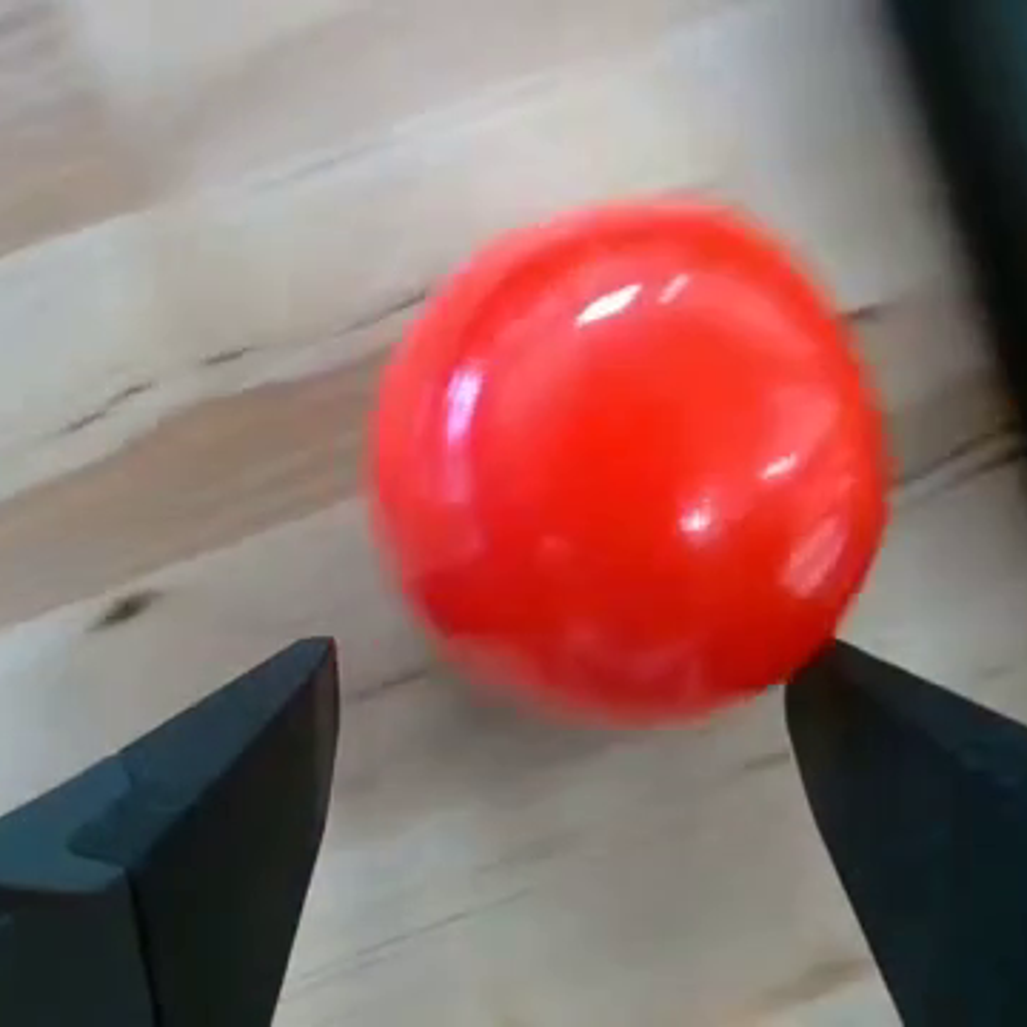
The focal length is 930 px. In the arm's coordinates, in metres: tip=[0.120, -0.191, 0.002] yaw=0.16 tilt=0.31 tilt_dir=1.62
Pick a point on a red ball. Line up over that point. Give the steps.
Red ball: pixel (631, 469)
Going straight down, the gripper lands at: (575, 678)
Offset right in the image ≈ 0.002 m
Offset up in the image ≈ 0.024 m
Image right, in the arm's axes = (cos(yaw), sin(yaw)) = (cos(0.16), sin(0.16)) = (0.987, 0.159)
Image up, in the arm's axes = (-sin(yaw), cos(yaw)) = (-0.159, 0.987)
Move = offset right × image right + offset up × image up = 0.002 × (0.987, 0.159) + 0.024 × (-0.159, 0.987) = (-0.002, 0.024) m
Target = tip + move = (0.120, -0.191) + (-0.002, 0.024) = (0.118, -0.167) m
Length of the move = √((-0.002)² + 0.024²) = 0.024 m
Lined up already (within 0.02 m)? 0.024 ≥ 0.02, so no
